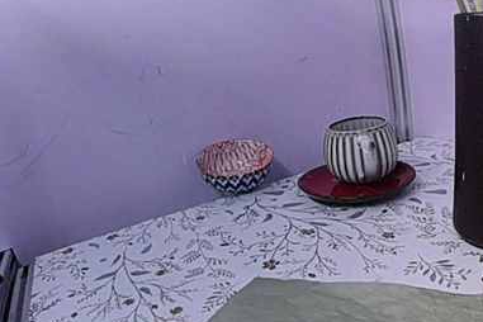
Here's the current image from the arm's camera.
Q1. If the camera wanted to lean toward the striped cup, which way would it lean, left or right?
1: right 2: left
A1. 1

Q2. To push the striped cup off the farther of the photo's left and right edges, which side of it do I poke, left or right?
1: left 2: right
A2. 2

